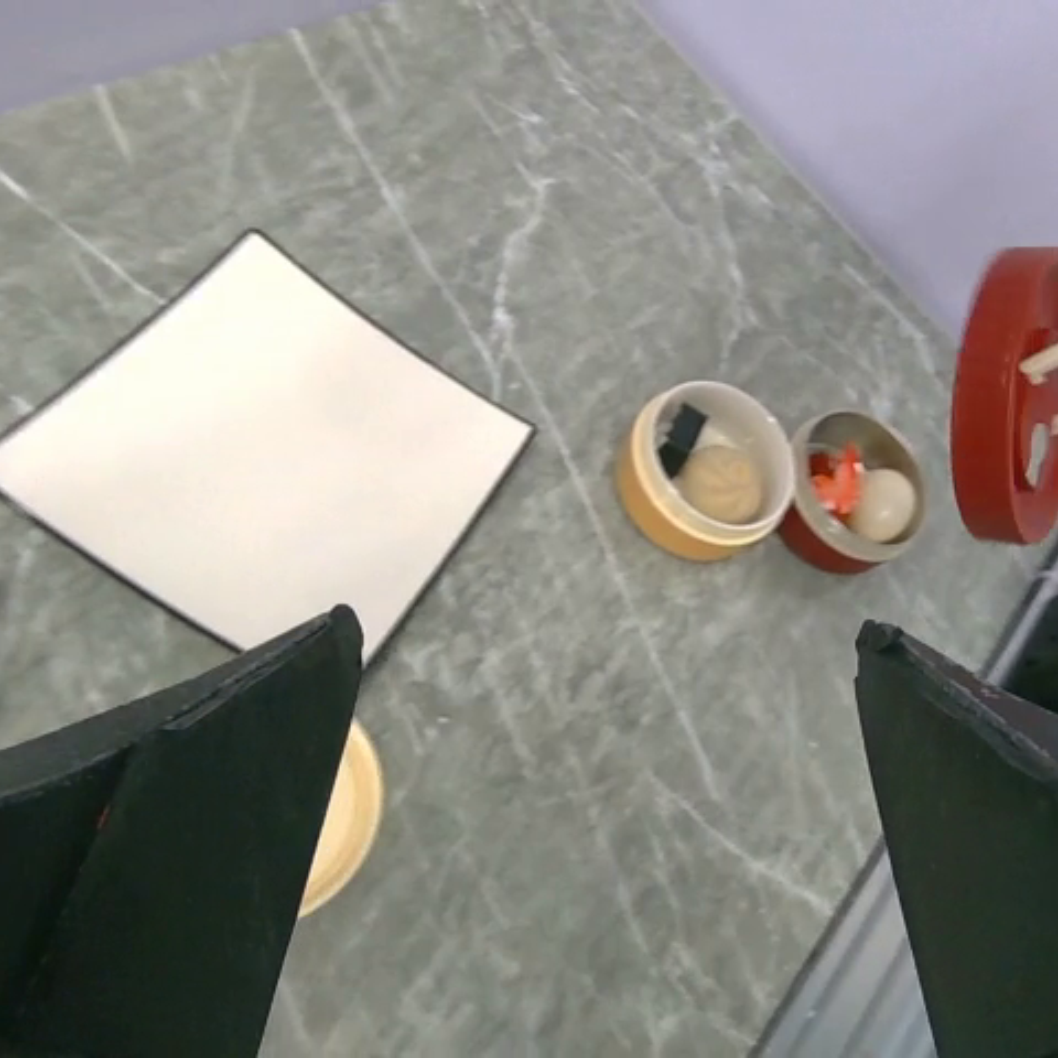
(1) What's the minimum gripper opening that fits around the white egg at (887, 505)?
A) 7.1 cm
B) 4.4 cm
Solution: B
(2) What's the depth to the dark sushi roll at (682, 426)?
A) 56.3 cm
B) 39.0 cm
C) 27.0 cm
Solution: A
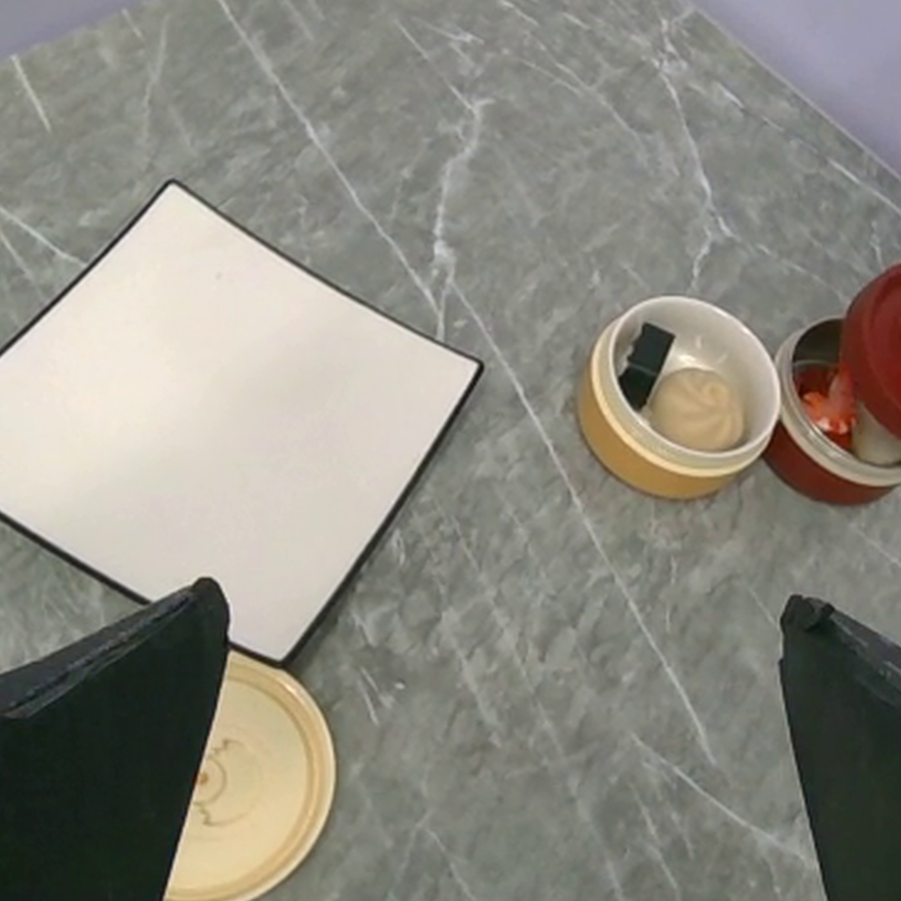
(3) What's the minimum gripper opening that fits around the beige ball at (697, 413)?
A) 5.8 cm
B) 1.2 cm
C) 3.4 cm
D) 2.0 cm
Solution: A
(4) What's the depth to the dark sushi roll at (645, 354)?
A) 11.6 cm
B) 55.8 cm
C) 25.5 cm
Solution: B
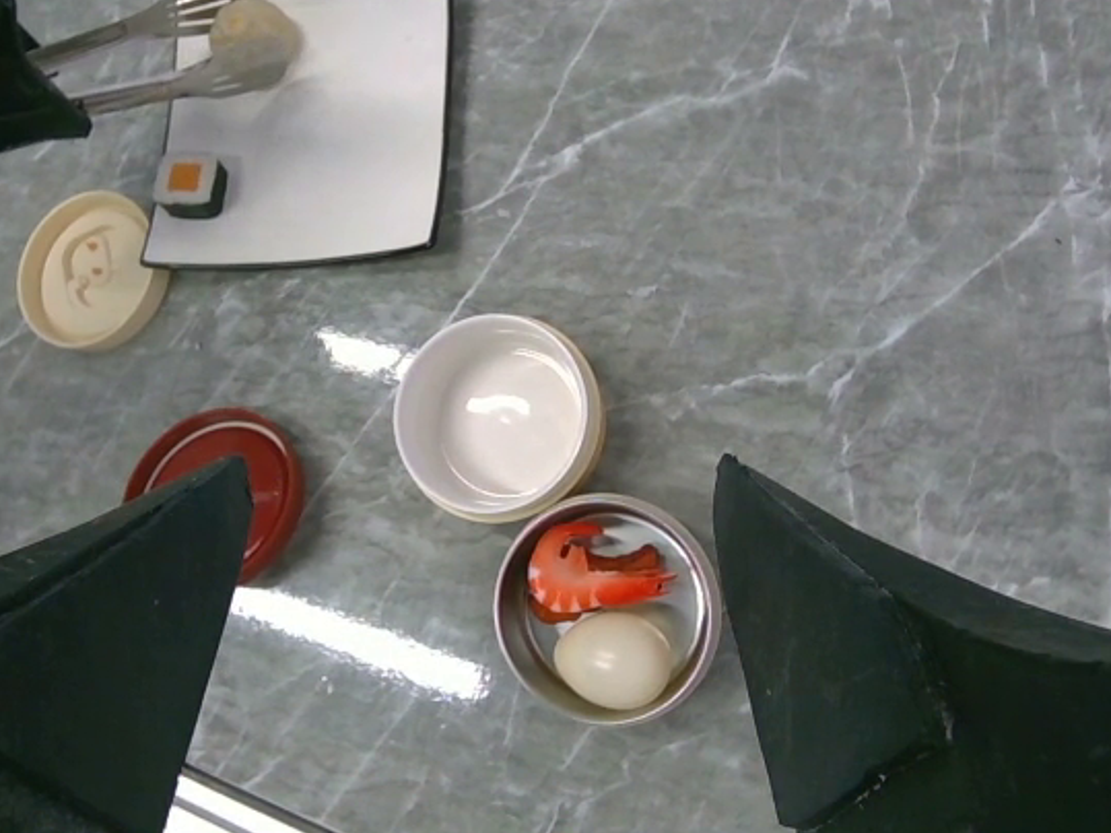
(5) What's the minimum gripper opening that fits around the cream lid at (89, 271)?
A) 6.5 cm
B) 22.8 cm
C) 15.0 cm
D) 9.8 cm
Solution: D
(6) What's the depth to the cream lid at (89, 271)?
A) 36.1 cm
B) 59.0 cm
Solution: B
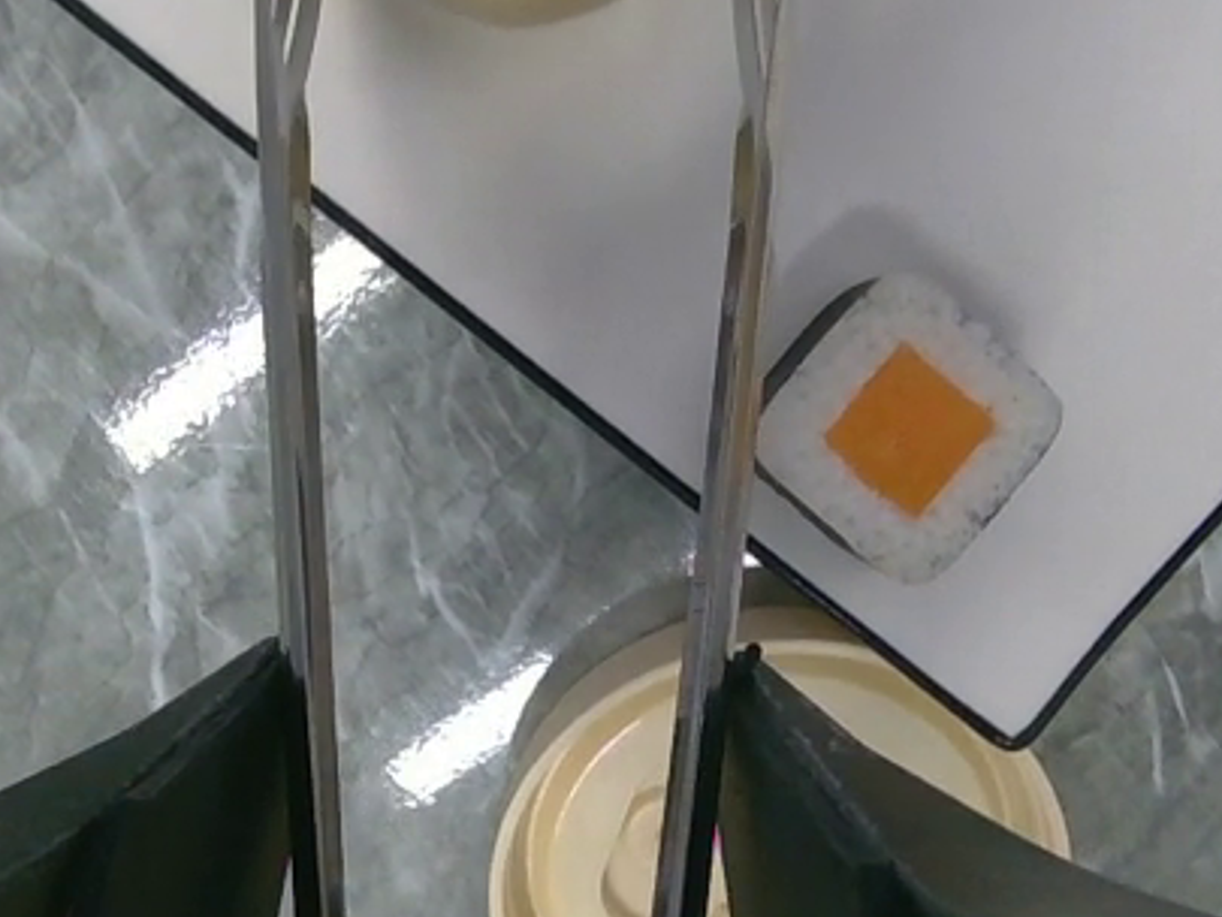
(7) What's the minimum gripper opening that fits around the sushi roll at (912, 423)?
A) 0.6 cm
B) 4.2 cm
C) 1.2 cm
D) 2.2 cm
Solution: B
(8) What's the depth to the sushi roll at (912, 423)?
A) 13.0 cm
B) 19.0 cm
Solution: B
